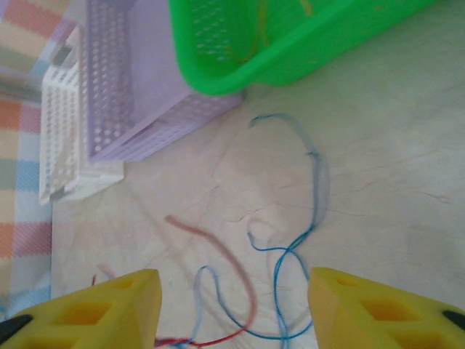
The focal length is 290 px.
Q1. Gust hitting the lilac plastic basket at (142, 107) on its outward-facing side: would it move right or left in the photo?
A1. Right.

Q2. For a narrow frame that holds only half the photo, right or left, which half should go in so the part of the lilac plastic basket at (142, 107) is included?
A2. Left.

